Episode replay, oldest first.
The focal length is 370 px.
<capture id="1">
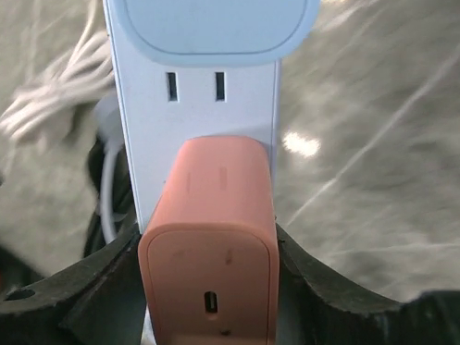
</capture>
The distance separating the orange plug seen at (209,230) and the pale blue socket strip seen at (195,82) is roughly 4.4 centimeters.
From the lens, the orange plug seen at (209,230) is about 7.8 centimeters away.
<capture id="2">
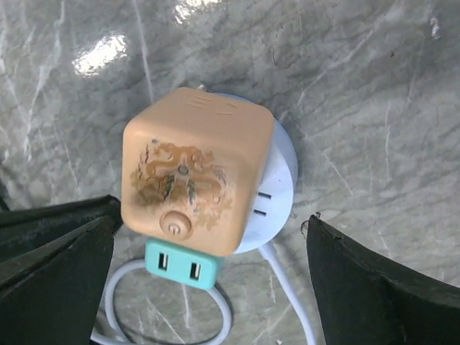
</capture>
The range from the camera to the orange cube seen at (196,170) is 14.4 centimeters.
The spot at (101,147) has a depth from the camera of 25.7 centimeters.
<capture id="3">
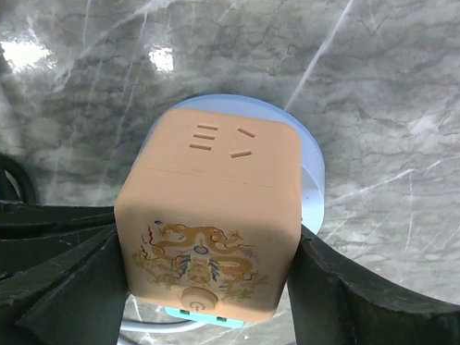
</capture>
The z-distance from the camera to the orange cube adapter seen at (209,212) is 10.5 centimeters.
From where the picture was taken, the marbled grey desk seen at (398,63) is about 17.5 centimeters away.
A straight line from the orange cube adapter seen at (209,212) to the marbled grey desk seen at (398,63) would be 12.7 centimeters long.
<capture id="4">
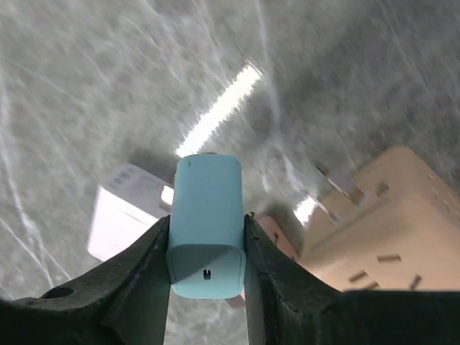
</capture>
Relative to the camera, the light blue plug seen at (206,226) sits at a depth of 12.5 centimeters.
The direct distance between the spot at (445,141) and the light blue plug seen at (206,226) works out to 11.3 centimeters.
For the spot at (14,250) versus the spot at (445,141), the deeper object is the spot at (14,250).
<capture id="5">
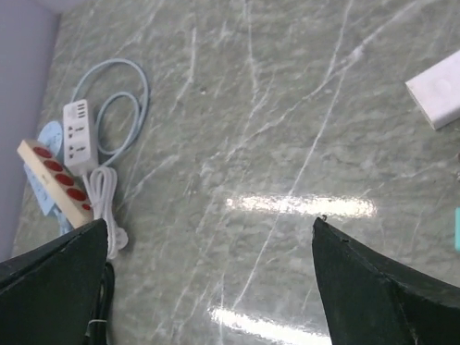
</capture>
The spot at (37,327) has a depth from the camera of 9.2 centimeters.
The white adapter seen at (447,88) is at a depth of 35.1 centimeters.
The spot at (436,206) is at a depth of 36.1 centimeters.
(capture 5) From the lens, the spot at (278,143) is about 47.7 centimeters away.
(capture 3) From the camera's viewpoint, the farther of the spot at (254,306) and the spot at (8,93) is the spot at (8,93).
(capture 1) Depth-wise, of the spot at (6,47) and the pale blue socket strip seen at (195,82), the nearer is the pale blue socket strip seen at (195,82).
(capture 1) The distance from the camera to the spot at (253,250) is 8.1 centimeters.
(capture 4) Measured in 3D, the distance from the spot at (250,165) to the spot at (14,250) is 23.7 centimeters.
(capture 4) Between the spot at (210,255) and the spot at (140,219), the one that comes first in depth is the spot at (210,255).
